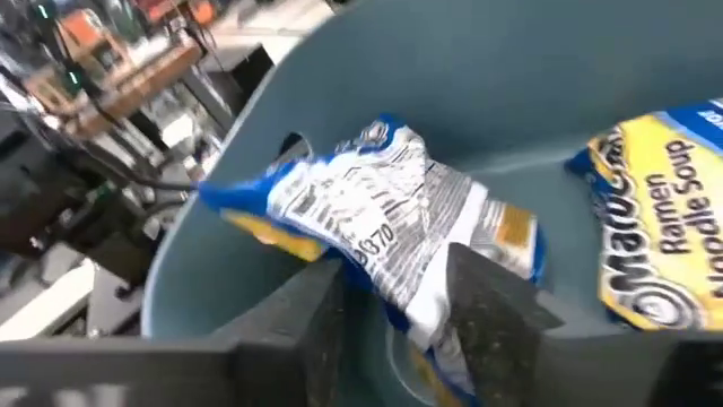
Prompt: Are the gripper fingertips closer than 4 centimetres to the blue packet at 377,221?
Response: Yes.

